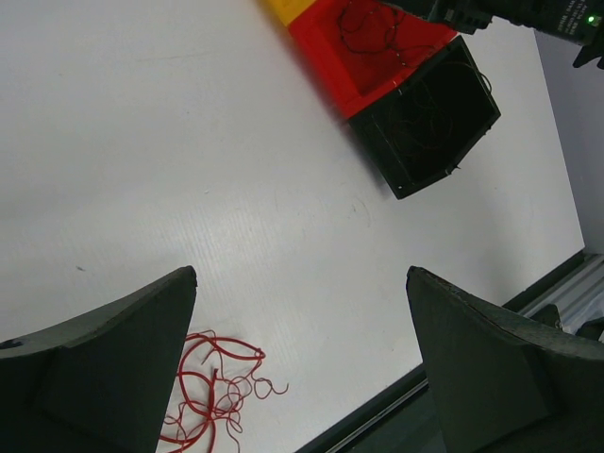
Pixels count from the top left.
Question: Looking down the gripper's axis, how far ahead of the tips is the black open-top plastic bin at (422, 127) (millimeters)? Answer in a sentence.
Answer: Along the gripper's pointing direction, the black open-top plastic bin at (422, 127) lies ahead of the fingertips by 358 millimeters.

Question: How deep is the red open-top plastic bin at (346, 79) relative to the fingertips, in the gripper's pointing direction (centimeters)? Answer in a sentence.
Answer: Counting only the direction the gripper points, the red open-top plastic bin at (346, 79) is ahead of the jaw tips by 31.5 centimeters.

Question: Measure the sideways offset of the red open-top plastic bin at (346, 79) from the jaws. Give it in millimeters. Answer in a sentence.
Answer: The horizontal offset in the image from the tool tip to the red open-top plastic bin at (346, 79) is 49 millimeters to the right.

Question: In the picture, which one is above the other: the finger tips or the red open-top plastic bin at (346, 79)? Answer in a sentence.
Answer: In the picture, the red open-top plastic bin at (346, 79) is above the finger tips.

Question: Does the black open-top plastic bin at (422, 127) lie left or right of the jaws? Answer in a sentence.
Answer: The black open-top plastic bin at (422, 127) lies to the gripper's right.

